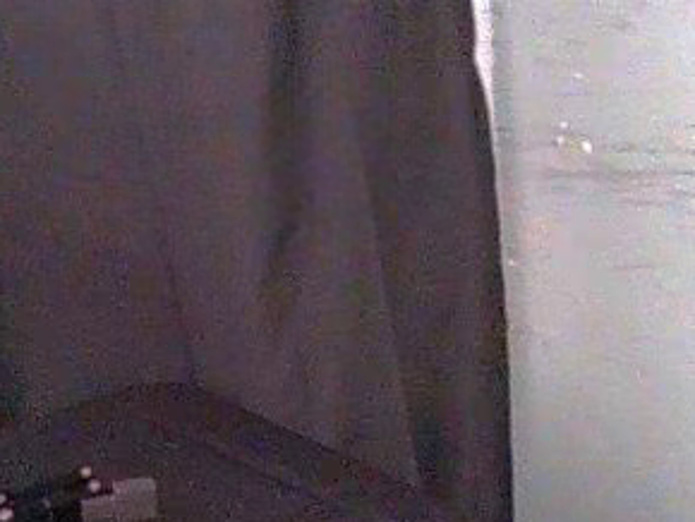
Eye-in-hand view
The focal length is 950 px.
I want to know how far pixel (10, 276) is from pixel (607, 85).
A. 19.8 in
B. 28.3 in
A.
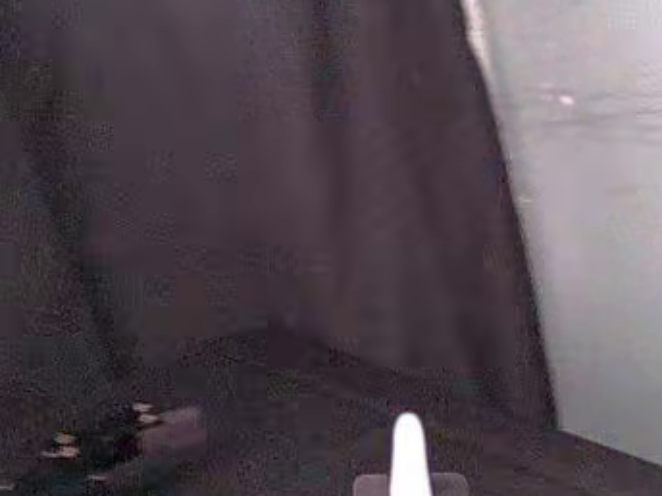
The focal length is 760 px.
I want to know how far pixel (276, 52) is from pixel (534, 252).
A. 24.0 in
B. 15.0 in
B.
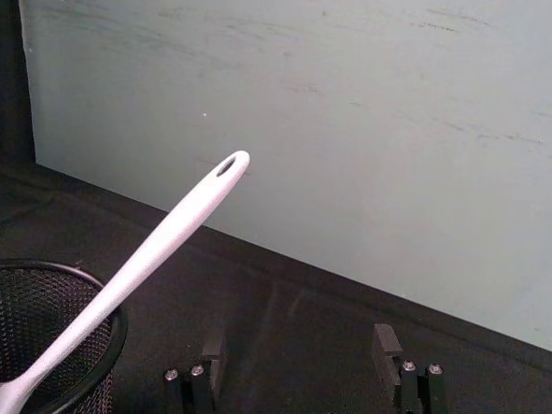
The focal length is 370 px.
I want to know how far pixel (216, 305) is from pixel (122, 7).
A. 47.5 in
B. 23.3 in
B.
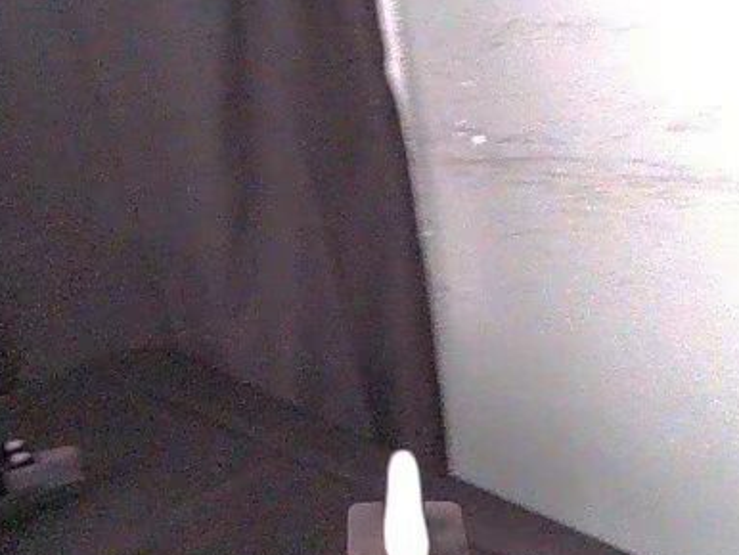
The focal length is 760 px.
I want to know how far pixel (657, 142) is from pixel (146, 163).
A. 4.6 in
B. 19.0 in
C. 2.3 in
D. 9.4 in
B.
